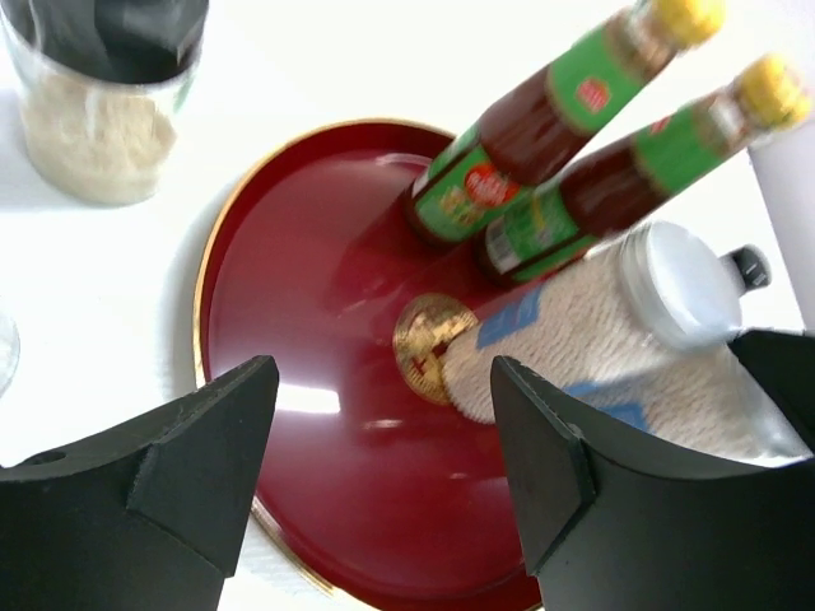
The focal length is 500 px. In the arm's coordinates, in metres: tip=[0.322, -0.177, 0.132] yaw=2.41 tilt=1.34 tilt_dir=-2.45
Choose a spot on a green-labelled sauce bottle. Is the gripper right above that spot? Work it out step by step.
Green-labelled sauce bottle: pixel (539, 126)
Going straight down, the gripper lands at: (262, 430)
Gap right in the image ≈ 0.082 m
Gap up in the image ≈ 0.133 m
Image right, in the arm's axes = (cos(yaw), sin(yaw)) = (cos(2.41), sin(2.41)) = (-0.744, 0.668)
Image up, in the arm's axes = (-sin(yaw), cos(yaw)) = (-0.668, -0.744)
Move = gap right × image right + gap up × image up = 0.082 × (-0.744, 0.668) + 0.133 × (-0.668, -0.744) = (-0.150, -0.044) m
Goal = tip + move = (0.322, -0.177) + (-0.150, -0.044) = (0.172, -0.221) m
Distance to move = √((-0.150)² + (-0.044)²) = 0.156 m
Lined up (within 0.02 m)? 0.156 ≥ 0.02, so no
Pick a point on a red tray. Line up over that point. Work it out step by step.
Red tray: pixel (383, 493)
Going straight down, the gripper lands at: (262, 430)
Gap right in the image ≈ 0.067 m
Gap up in the image ≈ -0.027 m
Image right, in the arm's axes = (cos(yaw), sin(yaw)) = (cos(2.41), sin(2.41)) = (-0.744, 0.668)
Image up, in the arm's axes = (-sin(yaw), cos(yaw)) = (-0.668, -0.744)
Move = gap right × image right + gap up × image up = 0.067 × (-0.744, 0.668) + (-0.027) × (-0.668, -0.744) = (-0.032, 0.065) m
Goal = tip + move = (0.322, -0.177) + (-0.032, 0.065) = (0.290, -0.112) m
Distance to move = √((-0.032)² + 0.065²) = 0.072 m
Lined up to begin with (within 0.02 m)? 0.072 ≥ 0.02, so no
